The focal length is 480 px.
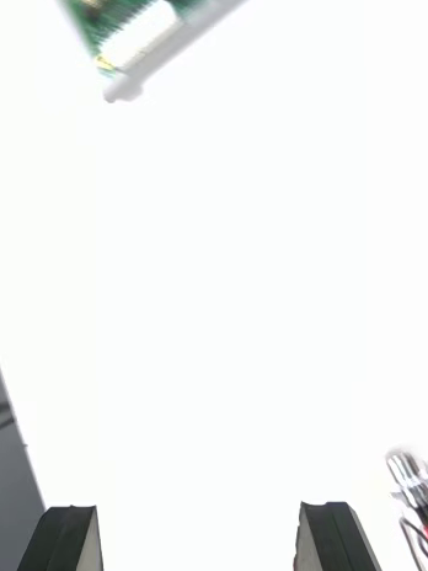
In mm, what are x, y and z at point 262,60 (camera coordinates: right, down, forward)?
(46, -211, 459)

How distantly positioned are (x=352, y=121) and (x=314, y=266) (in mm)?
130

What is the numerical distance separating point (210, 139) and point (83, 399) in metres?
0.271

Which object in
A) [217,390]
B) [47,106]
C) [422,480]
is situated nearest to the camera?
[422,480]

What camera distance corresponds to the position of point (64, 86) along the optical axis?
21.32 inches

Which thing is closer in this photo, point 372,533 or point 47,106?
point 372,533

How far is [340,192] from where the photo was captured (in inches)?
15.95

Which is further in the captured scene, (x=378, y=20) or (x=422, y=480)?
(x=378, y=20)

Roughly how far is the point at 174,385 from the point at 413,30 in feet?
1.202

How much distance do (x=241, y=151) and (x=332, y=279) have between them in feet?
0.483

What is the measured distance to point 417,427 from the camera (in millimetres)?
344

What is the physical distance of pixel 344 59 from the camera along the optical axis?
43.0 cm

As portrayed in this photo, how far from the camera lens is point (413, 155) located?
0.391 metres

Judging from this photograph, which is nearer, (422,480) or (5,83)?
(422,480)

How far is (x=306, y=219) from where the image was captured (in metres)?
0.410

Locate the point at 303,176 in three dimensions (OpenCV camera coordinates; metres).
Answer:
(0.077, -0.093, 0.419)

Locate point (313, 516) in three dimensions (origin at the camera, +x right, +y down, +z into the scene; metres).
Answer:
(0.021, 0.050, 0.103)

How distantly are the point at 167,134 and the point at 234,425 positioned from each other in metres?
0.283

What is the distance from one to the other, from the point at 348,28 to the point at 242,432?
1.196ft

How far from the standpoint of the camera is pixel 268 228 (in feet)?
1.378

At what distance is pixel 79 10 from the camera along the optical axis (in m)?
0.347

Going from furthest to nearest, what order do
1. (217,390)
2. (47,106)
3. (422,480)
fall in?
(47,106) → (217,390) → (422,480)

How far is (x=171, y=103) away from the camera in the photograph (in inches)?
19.00
